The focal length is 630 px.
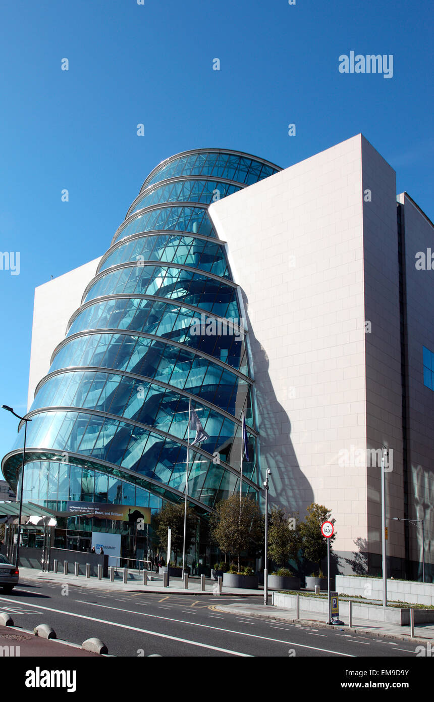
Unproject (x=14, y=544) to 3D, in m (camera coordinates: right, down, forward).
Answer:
(-14.21, 13.61, 44.28)

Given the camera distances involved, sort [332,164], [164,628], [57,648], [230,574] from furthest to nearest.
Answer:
[332,164]
[230,574]
[164,628]
[57,648]

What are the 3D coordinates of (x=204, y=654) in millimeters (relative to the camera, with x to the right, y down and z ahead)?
(-239, 5872, 12180)

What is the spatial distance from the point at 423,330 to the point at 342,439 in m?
15.0

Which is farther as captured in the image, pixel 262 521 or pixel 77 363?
pixel 77 363

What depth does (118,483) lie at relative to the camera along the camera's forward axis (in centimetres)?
4381

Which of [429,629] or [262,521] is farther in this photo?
[262,521]

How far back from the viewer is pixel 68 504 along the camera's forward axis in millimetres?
43375

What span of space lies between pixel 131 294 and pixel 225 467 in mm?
16875

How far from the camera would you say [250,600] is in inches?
1222

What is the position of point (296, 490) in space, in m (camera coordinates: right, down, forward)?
(5.53, 9.65, 43.53)

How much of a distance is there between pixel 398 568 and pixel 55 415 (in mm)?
27057

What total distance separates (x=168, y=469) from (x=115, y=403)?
636 cm

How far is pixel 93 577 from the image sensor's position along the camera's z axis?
38.0 m

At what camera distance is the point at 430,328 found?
52.4 metres

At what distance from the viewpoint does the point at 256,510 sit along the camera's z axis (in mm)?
40719

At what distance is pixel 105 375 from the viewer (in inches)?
1903

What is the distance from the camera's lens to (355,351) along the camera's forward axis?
4175 cm

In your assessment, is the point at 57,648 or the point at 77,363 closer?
the point at 57,648

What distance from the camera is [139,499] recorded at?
4388cm

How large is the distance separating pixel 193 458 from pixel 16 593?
2224 centimetres

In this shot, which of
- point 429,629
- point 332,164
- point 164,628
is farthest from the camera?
point 332,164

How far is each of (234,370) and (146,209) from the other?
20.6m
